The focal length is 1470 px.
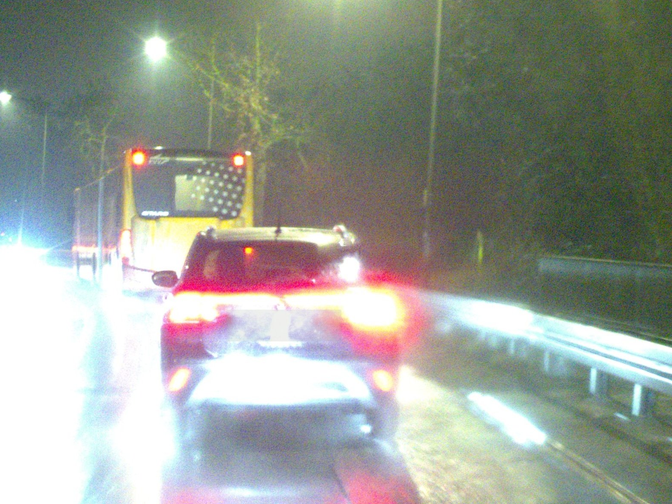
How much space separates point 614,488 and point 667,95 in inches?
465

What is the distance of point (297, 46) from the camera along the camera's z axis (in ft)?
136

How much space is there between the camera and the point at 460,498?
28.9ft

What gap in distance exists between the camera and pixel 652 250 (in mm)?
23492

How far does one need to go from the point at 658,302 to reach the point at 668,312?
541mm

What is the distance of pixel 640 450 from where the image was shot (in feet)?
31.1

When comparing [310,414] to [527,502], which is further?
[310,414]

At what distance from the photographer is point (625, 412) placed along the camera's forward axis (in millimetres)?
11178

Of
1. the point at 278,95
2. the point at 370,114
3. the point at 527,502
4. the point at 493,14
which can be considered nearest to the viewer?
the point at 527,502

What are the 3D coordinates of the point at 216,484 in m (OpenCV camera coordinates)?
(-0.74, 1.44, 9.14)

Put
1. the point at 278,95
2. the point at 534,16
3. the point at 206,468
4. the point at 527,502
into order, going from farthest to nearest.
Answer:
the point at 278,95 > the point at 534,16 > the point at 206,468 > the point at 527,502

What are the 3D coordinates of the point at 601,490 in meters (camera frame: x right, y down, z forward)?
(1.55, 1.38, 8.60)

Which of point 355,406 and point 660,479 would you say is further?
point 355,406

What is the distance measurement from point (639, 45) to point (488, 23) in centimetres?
622

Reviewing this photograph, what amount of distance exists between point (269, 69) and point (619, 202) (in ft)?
51.4

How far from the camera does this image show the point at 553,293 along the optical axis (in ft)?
79.9

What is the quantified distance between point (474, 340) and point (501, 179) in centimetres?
1435

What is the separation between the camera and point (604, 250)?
26.2 m

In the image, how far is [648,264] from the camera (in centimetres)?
2058

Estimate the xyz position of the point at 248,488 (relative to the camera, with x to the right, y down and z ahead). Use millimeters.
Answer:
(-551, 1488, 9318)

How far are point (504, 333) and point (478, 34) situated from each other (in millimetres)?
11488

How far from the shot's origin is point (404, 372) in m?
9.67

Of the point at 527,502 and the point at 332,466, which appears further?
the point at 332,466
